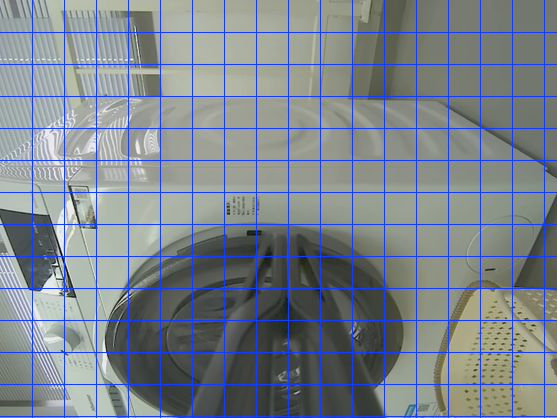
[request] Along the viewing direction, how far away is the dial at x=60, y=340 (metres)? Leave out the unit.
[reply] 0.60
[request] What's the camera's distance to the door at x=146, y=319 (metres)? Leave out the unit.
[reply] 0.56
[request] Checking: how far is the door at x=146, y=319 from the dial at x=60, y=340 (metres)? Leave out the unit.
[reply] 0.17
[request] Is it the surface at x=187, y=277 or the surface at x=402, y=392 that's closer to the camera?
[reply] surface at x=187, y=277
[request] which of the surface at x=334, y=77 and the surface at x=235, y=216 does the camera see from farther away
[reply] surface at x=334, y=77
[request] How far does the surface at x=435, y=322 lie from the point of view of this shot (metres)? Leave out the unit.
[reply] 0.64
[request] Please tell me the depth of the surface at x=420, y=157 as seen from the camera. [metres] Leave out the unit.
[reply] 0.55
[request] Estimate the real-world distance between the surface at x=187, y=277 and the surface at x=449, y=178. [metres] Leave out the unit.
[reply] 0.38
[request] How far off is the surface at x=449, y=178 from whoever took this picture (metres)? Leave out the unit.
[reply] 0.50
